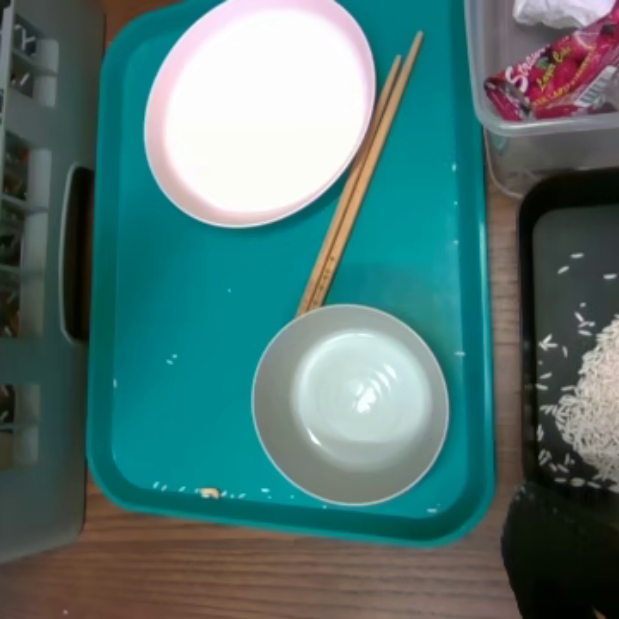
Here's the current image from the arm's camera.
### how far left right up down to get on the chopstick located at 394,88
[cm] Return JSON. Use signs: + is right and down.
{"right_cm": 11.0, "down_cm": -4.9}

### Relative to the gripper, is the white bowl located at 351,396 on the left? Return JSON.
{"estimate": false}

### Depth to the chopstick located at 394,88, please. [cm] Return JSON.
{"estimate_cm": 39.0}

### What's the forward offset of the white bowl located at 351,396 from the fingertips along the tool axis? [cm] Return JSON.
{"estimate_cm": 24.7}

